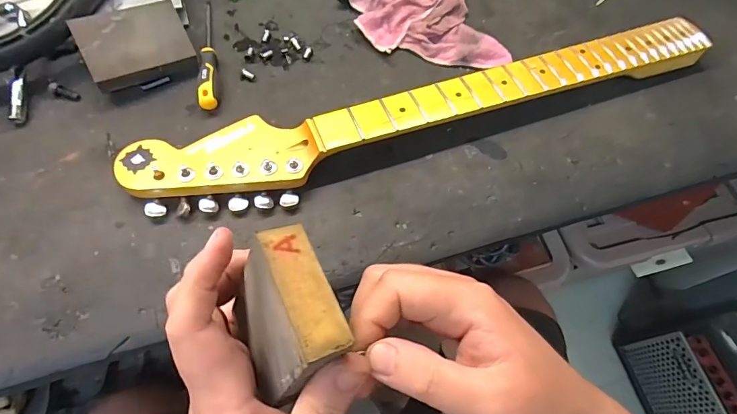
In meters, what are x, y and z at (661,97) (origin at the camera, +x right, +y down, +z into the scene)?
(0.330, -0.123, 0.473)

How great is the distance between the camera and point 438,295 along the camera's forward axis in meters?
0.217

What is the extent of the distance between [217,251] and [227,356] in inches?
2.11

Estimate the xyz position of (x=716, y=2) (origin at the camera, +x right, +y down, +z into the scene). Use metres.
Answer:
(0.456, -0.268, 0.552)

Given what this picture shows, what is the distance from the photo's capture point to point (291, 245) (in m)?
0.213

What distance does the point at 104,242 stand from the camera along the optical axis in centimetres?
36.5

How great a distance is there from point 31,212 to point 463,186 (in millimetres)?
400

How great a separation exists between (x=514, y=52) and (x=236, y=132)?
1.100ft

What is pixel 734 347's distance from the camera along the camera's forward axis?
0.864 meters

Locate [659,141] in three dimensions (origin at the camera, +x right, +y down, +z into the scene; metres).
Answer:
(0.306, -0.069, 0.444)

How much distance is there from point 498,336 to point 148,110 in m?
0.404

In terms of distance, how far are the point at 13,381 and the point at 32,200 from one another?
0.157 metres

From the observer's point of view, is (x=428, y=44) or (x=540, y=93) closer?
(x=540, y=93)

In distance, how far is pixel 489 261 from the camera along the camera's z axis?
2.420ft

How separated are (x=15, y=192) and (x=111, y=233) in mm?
105

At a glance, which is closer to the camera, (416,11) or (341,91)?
(341,91)

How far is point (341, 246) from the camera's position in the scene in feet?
1.243

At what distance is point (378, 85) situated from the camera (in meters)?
0.460

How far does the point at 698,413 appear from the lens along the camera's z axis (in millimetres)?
910

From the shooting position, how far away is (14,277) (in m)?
0.348

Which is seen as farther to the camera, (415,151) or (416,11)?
(416,11)
